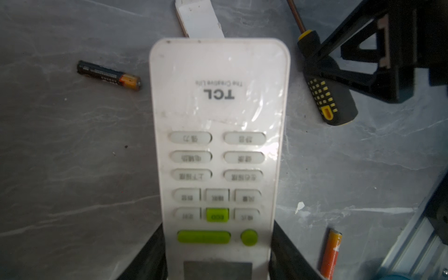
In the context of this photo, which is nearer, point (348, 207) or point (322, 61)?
point (322, 61)

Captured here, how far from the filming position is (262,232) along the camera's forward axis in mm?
75

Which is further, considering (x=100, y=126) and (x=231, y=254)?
(x=100, y=126)

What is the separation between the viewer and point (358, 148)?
0.602ft

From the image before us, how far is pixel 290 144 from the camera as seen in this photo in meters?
0.163

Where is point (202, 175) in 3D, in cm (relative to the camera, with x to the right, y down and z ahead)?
(-0.7, 1.6, 7.0)

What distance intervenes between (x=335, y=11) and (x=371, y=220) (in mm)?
233

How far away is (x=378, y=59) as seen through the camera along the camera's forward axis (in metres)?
0.102

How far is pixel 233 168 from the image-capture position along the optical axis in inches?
2.71

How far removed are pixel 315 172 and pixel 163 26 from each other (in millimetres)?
202

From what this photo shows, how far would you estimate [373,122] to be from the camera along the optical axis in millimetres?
191

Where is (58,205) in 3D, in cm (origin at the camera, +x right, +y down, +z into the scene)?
(-11.8, 4.8, 11.6)

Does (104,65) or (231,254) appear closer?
(231,254)

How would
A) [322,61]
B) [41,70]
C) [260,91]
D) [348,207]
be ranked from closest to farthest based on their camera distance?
[260,91] < [41,70] < [322,61] < [348,207]

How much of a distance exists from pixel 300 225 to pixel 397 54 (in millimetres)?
147

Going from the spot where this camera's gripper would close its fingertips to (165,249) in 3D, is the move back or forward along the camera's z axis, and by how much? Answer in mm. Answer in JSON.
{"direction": "back", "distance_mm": 20}

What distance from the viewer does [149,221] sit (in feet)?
0.425

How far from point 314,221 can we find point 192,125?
17.2 cm

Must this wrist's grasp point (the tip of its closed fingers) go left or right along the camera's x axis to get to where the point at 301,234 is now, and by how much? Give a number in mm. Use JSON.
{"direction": "right", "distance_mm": 86}

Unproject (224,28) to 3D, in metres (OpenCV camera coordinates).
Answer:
(0.007, -0.100, 0.155)

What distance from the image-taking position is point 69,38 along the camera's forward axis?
12.4cm

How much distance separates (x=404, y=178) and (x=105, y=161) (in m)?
0.334

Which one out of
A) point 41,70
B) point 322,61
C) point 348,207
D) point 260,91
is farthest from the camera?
point 348,207

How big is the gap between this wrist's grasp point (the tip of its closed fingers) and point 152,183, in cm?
6.8

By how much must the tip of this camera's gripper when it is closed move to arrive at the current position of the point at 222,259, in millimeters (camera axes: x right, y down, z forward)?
(3, 6, -16)

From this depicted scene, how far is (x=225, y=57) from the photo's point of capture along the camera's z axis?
2.35 inches
